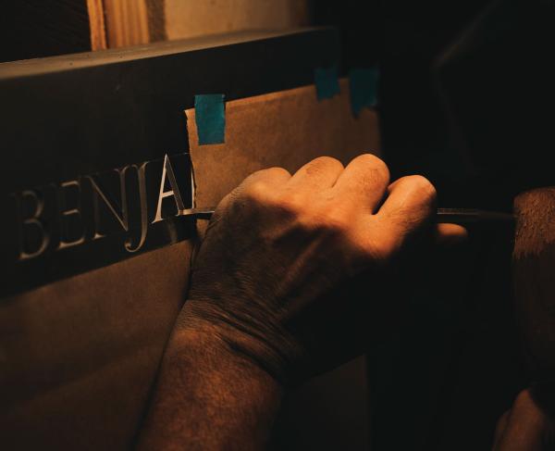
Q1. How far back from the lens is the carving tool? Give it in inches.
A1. Around 17.0 in.

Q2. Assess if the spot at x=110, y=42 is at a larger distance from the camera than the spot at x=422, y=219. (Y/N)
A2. Y

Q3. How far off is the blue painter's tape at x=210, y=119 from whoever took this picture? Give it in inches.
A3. I'd estimate 17.5 in.

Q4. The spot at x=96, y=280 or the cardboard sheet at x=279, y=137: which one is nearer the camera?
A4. The closer one is the spot at x=96, y=280.

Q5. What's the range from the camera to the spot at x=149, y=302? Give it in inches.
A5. Somewhere near 17.0 in.

